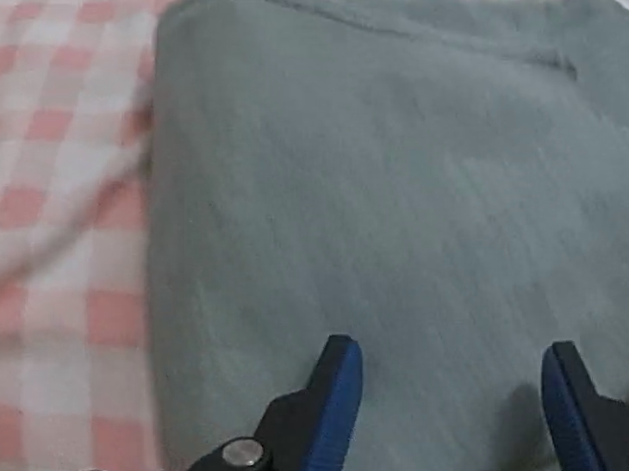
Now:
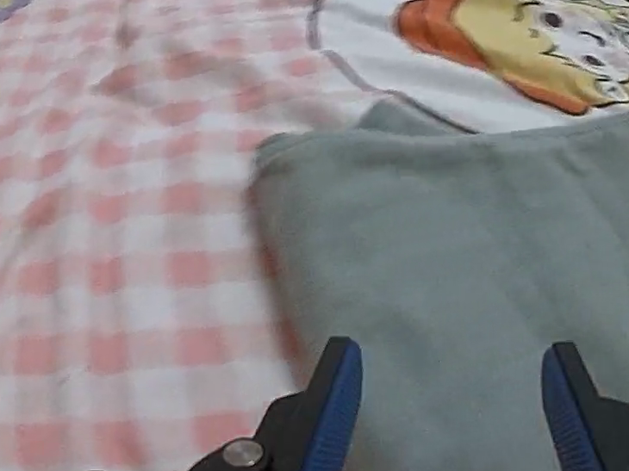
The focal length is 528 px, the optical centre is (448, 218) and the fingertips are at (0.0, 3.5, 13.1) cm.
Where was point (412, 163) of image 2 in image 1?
[618, 42]
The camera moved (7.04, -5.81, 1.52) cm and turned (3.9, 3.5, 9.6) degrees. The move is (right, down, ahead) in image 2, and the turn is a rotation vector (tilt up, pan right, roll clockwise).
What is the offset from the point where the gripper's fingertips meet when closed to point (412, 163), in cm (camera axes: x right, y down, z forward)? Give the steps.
In image 1: (618, 42)
Lens distortion: too large to triangulate
Depth by eye ≈ 21.2 cm
Right of the camera = (x − centre x) × depth ÷ focal length = (412 − 448) × 21.2 ÷ 528 = -1.4 cm
Down from the camera = (y − centre y) × depth ÷ focal length = (163 − 218) × 21.2 ÷ 528 = -2.2 cm
From the fingertips = (right, down, depth) − fingertips = (-1.4, -2.2, 21.2) − (0.0, 3.5, 13.1) = (-1.4, -5.7, 8.1) cm
Would the fingertips close on that exact spot? no
